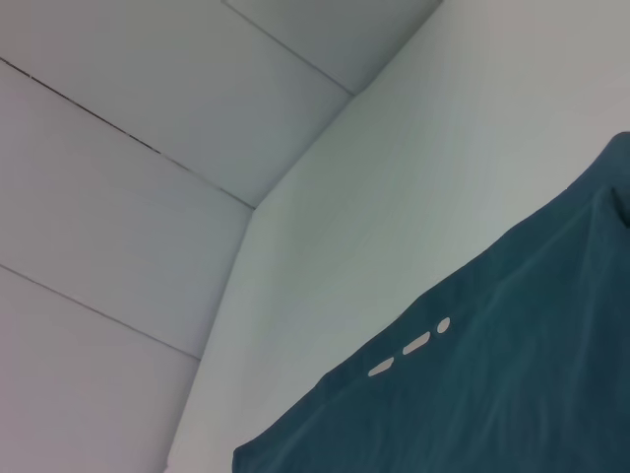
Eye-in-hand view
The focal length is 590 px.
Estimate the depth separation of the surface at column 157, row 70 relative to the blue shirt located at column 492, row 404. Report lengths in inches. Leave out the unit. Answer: 27.6
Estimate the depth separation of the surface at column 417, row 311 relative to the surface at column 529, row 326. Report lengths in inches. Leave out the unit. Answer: 5.1
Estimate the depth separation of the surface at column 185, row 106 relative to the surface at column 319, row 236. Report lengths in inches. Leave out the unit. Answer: 11.0
